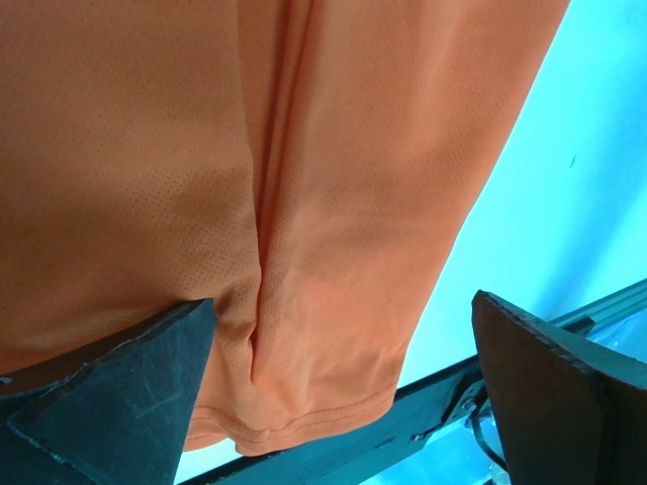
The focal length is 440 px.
the spot at [613, 439] vs the spot at [366, 220] closest:
The spot at [613, 439].
camera range to the spot at [59, 320]:
11.7 centimetres.
depth reading for the spot at [641, 272]:
43.5 centimetres.
depth of the spot at [92, 286]:
11.7 centimetres.
direct distance the spot at [92, 286]–the spot at [641, 272]:
50.4 centimetres.
range to the spot at [173, 407]:
11.5 centimetres.
